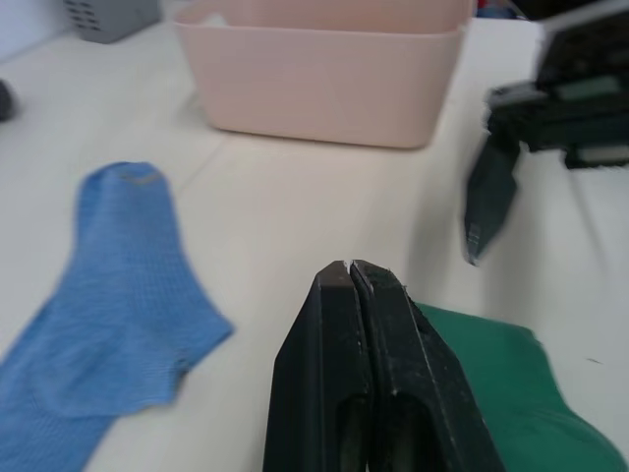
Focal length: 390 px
Relative to the camera, the blue sock seen at [109, 296] sits at a depth of 24 centimetres.
Depth-wise, of the surface at [90, 293] and the surface at [161, 424], the nearer is the surface at [161, 424].
Relative to the camera, the surface at [476, 184] sits at a depth of 17 centimetres.
In the depth comparison of the surface at [365, 228] and the surface at [540, 74], the closer one is the surface at [540, 74].
In the depth comparison of the surface at [572, 107] and the surface at [248, 324], the closer one is the surface at [572, 107].
